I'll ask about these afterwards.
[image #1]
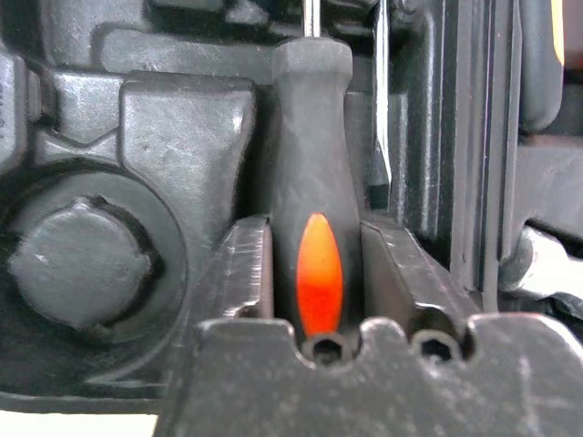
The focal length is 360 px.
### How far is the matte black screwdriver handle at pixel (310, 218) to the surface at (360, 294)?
0.8 inches

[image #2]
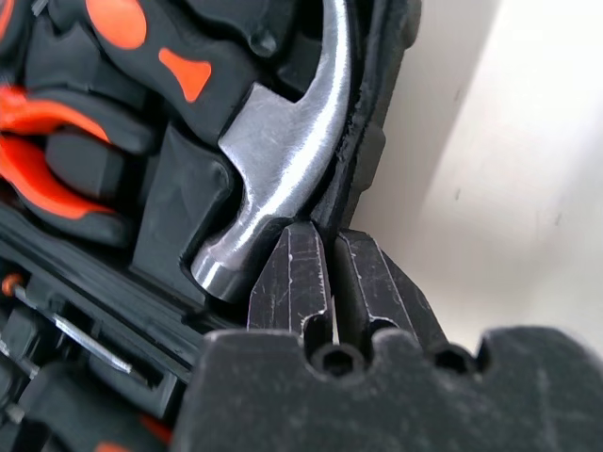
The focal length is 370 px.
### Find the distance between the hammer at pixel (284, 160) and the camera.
4.0 inches

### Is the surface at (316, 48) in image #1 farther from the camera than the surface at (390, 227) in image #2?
no

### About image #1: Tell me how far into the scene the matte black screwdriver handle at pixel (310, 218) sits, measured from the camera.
3.1 inches

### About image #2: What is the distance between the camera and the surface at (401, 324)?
2.5 inches

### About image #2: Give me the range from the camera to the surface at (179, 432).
1.7 inches

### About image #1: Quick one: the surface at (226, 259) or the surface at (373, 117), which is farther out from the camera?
the surface at (373, 117)

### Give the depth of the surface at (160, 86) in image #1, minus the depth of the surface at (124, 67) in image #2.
-1.6 inches

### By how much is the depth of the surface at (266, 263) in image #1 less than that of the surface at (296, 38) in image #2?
1.5 inches

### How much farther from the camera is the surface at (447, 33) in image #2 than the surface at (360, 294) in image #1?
1.3 inches

